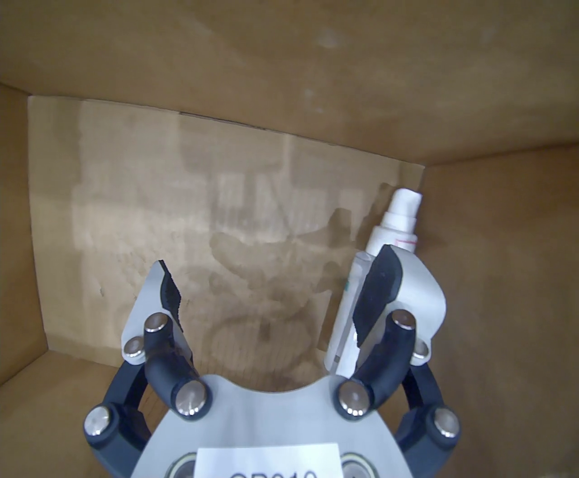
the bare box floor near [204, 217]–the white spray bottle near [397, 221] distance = 13.1 cm
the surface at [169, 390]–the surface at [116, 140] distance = 15.8 cm
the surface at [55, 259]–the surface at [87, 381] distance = 10.3 cm
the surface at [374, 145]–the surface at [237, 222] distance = 10.2 cm
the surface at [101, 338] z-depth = 18.0 cm
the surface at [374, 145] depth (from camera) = 13.0 cm
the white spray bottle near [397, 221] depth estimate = 13.7 cm
